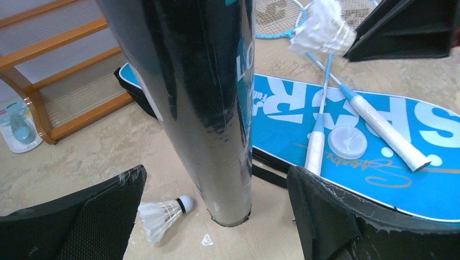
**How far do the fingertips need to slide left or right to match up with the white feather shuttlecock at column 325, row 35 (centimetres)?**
For the white feather shuttlecock at column 325, row 35: 9.9 centimetres right.

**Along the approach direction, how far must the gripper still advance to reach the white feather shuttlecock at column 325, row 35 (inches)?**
5.7 inches from the fingertips.

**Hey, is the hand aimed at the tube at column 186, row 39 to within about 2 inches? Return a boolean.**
false

